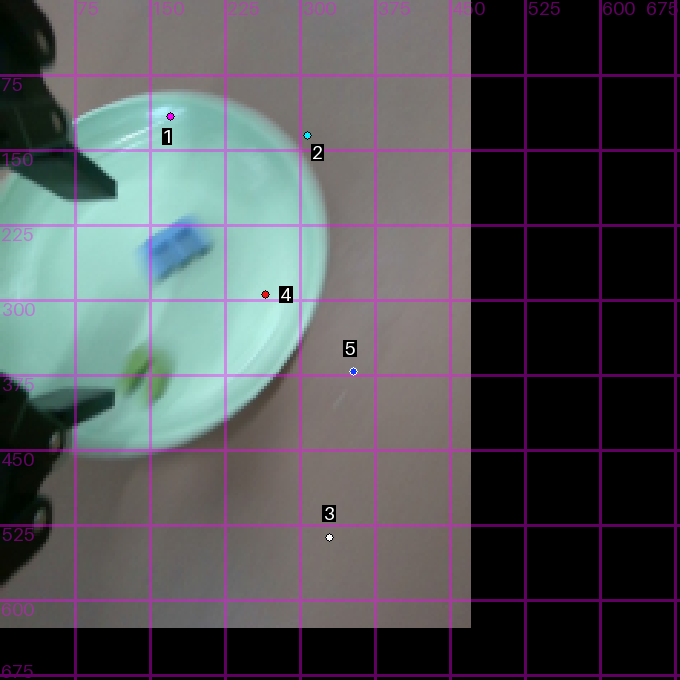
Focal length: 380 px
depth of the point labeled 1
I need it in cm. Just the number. 22.4
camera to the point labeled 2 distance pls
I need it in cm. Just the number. 22.5
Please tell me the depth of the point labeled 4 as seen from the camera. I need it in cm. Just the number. 20.1
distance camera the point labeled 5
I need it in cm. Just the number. 18.9
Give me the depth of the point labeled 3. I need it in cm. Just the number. 17.3
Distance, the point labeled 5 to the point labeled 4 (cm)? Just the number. 5.9
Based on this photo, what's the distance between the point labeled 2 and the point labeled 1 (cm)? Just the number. 8.2
